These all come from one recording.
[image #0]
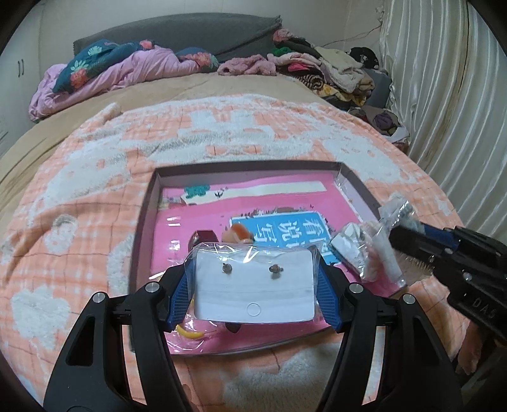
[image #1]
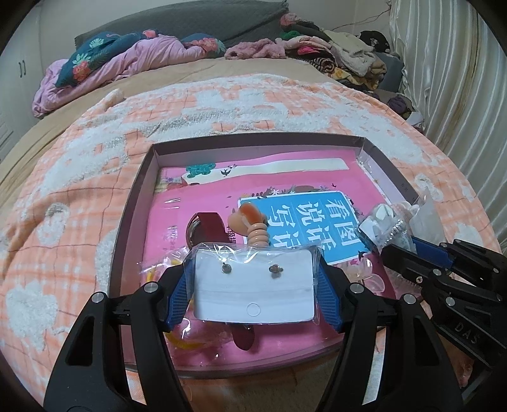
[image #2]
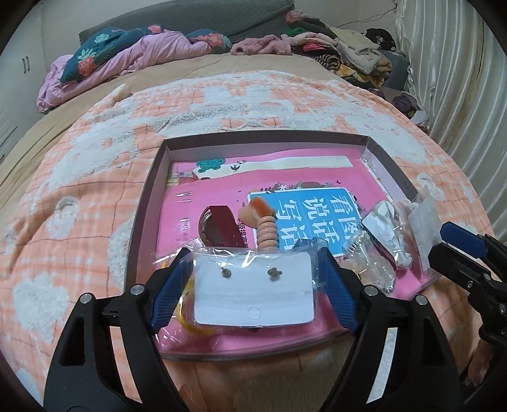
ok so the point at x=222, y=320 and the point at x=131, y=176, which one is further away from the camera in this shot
The point at x=131, y=176
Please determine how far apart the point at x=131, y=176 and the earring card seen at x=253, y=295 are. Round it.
22 centimetres
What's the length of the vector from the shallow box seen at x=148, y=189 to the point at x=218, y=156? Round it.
11 centimetres
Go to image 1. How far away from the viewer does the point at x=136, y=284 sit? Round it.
13 centimetres
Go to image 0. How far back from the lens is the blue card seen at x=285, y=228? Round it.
23 centimetres
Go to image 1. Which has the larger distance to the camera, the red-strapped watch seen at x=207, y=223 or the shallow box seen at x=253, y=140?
The shallow box
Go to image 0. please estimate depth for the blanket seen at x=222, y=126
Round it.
44 centimetres
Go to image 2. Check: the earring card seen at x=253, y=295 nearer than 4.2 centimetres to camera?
No
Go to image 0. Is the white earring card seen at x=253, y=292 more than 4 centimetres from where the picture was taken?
Yes
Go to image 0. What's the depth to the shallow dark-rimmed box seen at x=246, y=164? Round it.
28 centimetres
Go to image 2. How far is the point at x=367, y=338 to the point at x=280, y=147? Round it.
24 centimetres
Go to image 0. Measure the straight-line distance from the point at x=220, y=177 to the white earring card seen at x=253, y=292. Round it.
21 centimetres
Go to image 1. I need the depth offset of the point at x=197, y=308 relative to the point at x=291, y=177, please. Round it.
-14 centimetres
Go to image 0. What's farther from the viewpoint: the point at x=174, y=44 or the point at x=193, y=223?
The point at x=174, y=44
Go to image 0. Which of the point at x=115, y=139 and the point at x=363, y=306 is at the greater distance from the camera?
The point at x=115, y=139
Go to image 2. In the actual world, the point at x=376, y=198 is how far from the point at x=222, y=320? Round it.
23 centimetres
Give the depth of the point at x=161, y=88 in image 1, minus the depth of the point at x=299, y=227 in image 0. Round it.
27 centimetres
